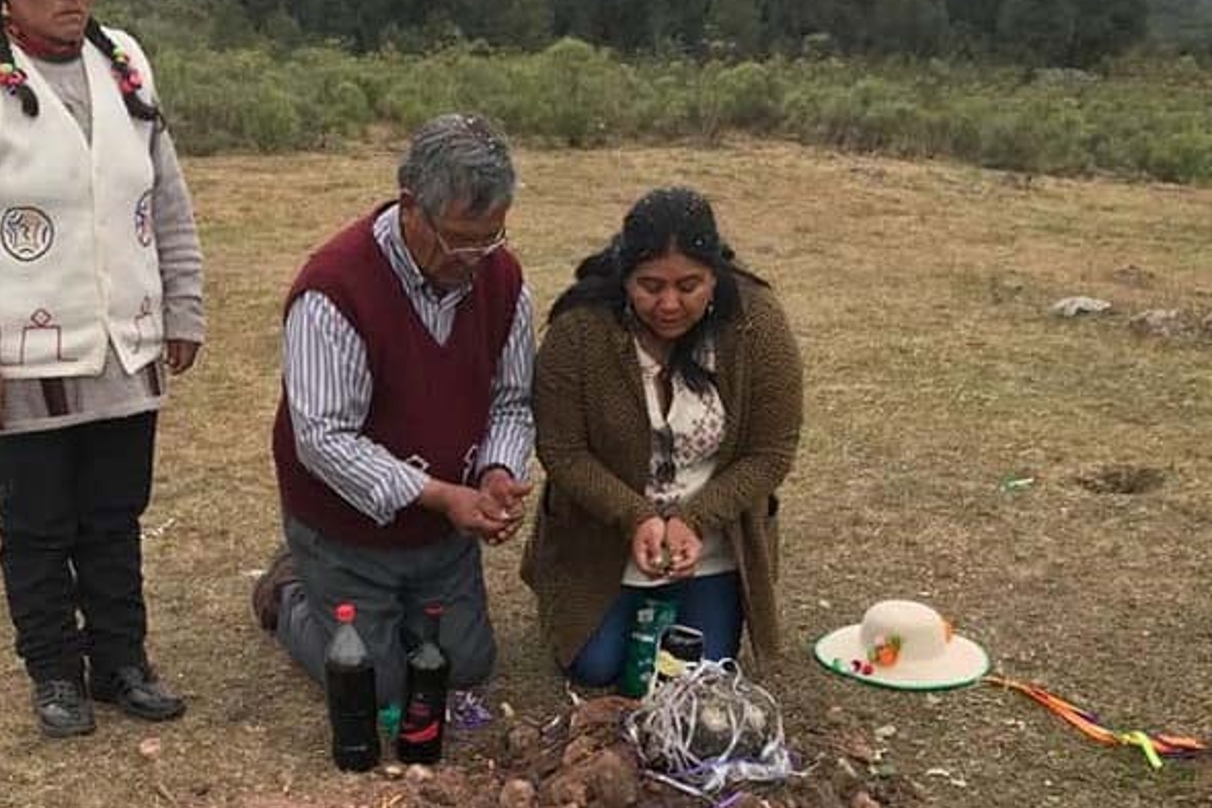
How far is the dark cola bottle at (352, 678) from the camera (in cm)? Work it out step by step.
Edges: (342, 603), (358, 773)
Real span ≈ 36.7 cm
Span in the image = √((358 - 342)² + (773 - 603)²) = 171 px
Focal length ≈ 1490 px
Distance = focal length × real span / span in the image = 1490 × 36.7 / 171 = 319.8 cm
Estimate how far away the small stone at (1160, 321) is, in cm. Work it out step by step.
Edges: (1130, 323), (1184, 323)
Real span ≈ 25.8 cm
Span in the image = 1184 - 1130 = 54 px
Distance = focal length × real span / span in the image = 1490 × 25.8 / 54 = 711.9 cm
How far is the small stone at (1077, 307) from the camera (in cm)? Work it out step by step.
Edges: (1050, 309), (1112, 304)
Real span ≈ 31.1 cm
Span in the image = √((1112 - 1050)² + (309 - 304)²) = 62 px
Distance = focal length × real span / span in the image = 1490 × 31.1 / 62 = 747.4 cm
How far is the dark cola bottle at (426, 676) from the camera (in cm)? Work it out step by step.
Edges: (438, 606), (417, 765)
Real span ≈ 34.9 cm
Span in the image = √((438 - 417)² + (765 - 606)²) = 160 px
Distance = focal length × real span / span in the image = 1490 × 34.9 / 160 = 325.0 cm
